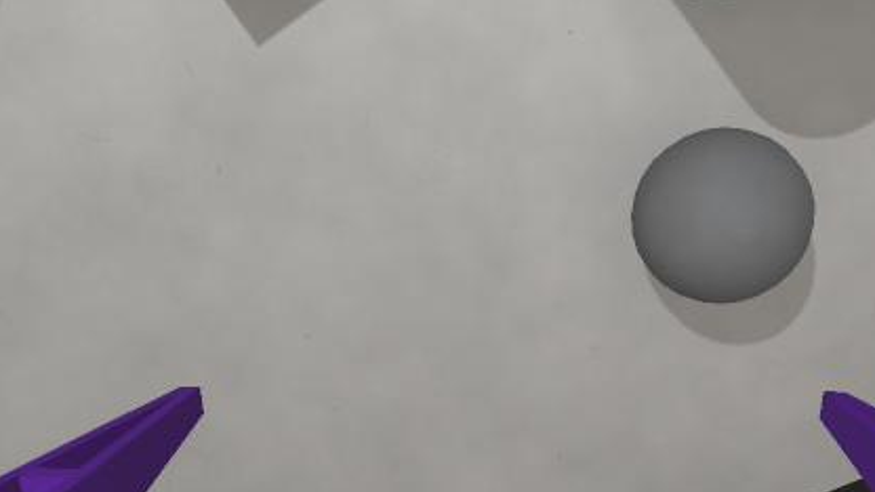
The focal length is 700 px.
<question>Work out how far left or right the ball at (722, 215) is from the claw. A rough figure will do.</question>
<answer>Right: 7 cm.</answer>
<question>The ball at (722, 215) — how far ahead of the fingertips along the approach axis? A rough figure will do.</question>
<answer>About 13 cm.</answer>
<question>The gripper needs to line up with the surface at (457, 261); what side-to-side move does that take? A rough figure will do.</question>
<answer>Left: 2 cm.</answer>
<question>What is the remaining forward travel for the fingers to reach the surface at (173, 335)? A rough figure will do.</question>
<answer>About 19 cm.</answer>
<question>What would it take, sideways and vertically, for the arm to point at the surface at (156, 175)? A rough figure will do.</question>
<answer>Left: 15 cm, then up: 1 cm.</answer>
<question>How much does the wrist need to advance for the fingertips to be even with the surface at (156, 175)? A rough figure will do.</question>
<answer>About 19 cm.</answer>
